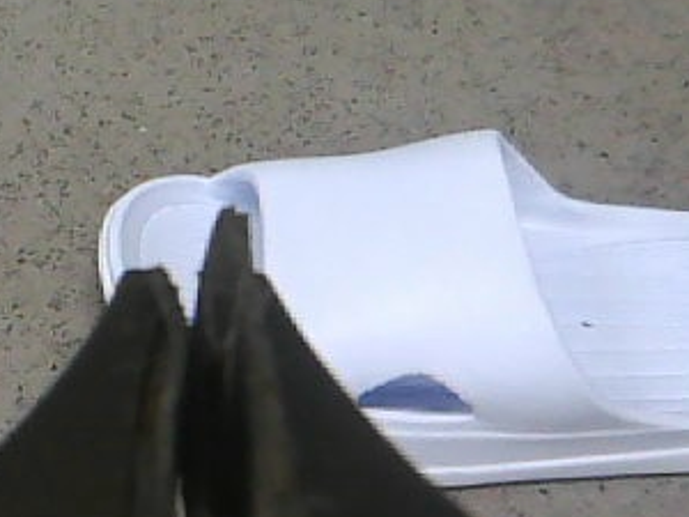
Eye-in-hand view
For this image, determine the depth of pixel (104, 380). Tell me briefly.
Around 96 millimeters.
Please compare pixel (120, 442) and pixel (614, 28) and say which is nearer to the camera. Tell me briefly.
Closer: pixel (120, 442)
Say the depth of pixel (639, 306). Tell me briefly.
Depth: 370 millimeters.
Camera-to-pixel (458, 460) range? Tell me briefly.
Approximately 327 millimeters.
